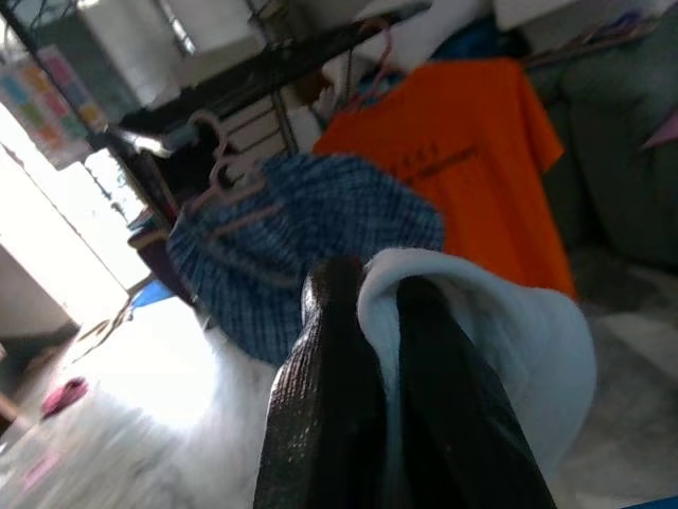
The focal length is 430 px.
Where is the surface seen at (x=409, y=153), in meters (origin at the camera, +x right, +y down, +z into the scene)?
(0.124, -0.185, 0.787)

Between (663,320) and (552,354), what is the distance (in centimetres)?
111.9

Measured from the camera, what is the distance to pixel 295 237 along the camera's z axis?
27.36 inches

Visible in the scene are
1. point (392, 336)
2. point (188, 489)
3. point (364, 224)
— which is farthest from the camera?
point (188, 489)

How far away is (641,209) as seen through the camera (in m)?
0.979

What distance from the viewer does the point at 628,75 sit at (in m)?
0.865

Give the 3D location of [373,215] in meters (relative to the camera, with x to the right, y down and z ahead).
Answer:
(0.047, -0.057, 0.645)

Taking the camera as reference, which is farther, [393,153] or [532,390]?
[393,153]

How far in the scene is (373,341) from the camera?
6.4 centimetres

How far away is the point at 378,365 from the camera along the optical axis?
62mm

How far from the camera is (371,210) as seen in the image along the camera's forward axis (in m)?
0.644

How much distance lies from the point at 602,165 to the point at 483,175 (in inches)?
16.64

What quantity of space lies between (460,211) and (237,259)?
417 millimetres

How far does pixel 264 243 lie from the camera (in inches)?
28.32

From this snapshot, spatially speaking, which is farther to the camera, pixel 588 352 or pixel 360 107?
pixel 360 107

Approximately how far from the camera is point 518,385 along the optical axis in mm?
83

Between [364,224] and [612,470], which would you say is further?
[612,470]

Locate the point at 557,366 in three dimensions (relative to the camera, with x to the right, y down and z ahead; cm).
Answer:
(4.3, 2.2, 8.5)

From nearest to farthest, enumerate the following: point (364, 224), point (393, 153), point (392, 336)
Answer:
point (392, 336)
point (364, 224)
point (393, 153)

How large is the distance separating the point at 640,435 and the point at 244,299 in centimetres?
80.7

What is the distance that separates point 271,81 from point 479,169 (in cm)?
39.1

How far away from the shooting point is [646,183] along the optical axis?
931 millimetres
